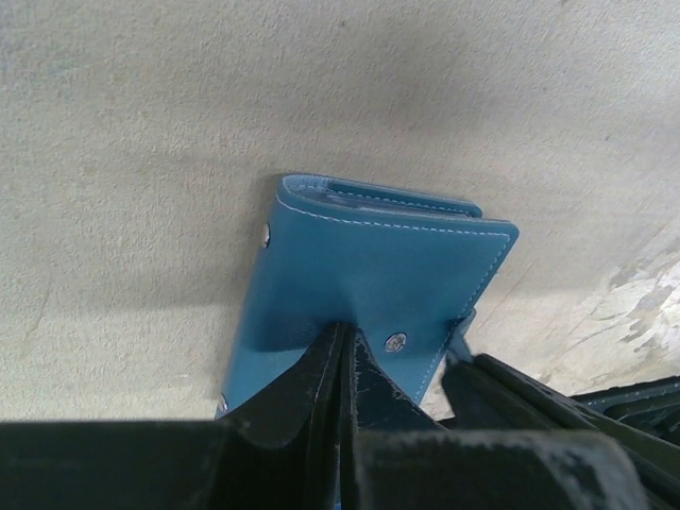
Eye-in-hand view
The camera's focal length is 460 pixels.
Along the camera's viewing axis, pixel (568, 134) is 5.8 inches out.
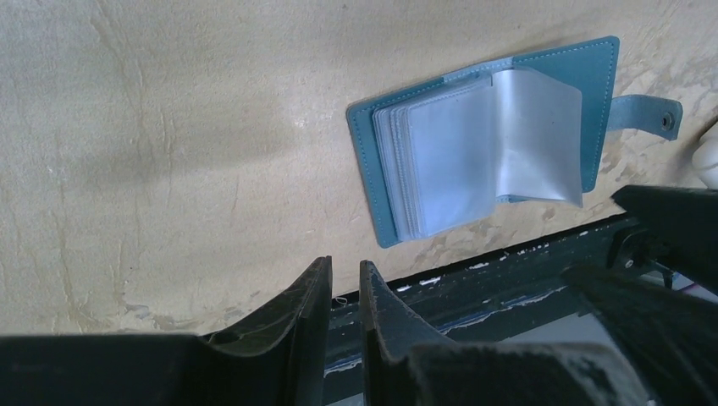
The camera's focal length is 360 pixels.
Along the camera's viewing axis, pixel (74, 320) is 7.9 inches out.
